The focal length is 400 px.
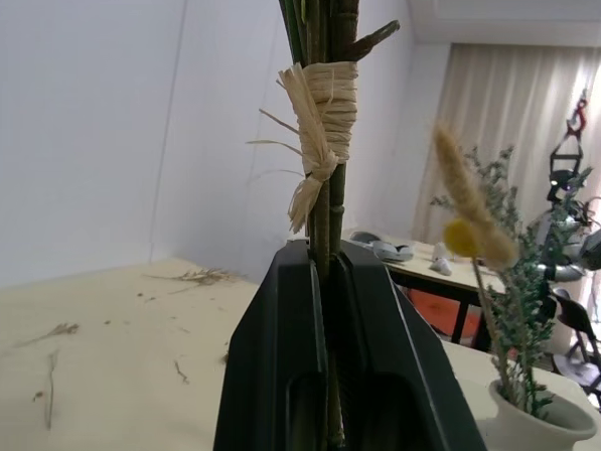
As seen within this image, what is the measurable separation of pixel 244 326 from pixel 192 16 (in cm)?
87.2

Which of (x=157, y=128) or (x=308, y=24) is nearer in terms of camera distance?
(x=308, y=24)

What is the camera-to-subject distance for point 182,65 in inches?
31.60

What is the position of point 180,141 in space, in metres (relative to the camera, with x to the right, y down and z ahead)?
(-0.257, -0.180, 0.846)

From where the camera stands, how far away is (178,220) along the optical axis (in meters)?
0.894

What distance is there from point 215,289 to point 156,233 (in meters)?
0.189

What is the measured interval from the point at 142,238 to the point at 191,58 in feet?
1.265

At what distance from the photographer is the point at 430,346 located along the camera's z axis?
0.064 meters

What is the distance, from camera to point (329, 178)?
3.24 inches

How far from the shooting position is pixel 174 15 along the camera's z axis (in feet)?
2.476

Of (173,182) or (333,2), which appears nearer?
(333,2)

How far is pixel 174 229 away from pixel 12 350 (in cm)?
49.1

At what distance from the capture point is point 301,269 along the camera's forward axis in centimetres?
7.3

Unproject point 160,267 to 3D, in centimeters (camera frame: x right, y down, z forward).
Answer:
(-29.7, 8.9, 83.6)

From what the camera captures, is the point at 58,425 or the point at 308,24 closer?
the point at 308,24

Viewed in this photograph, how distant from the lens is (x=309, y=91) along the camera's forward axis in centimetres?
8.1

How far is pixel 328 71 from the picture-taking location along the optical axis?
0.262 feet

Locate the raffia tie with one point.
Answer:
[318, 116]
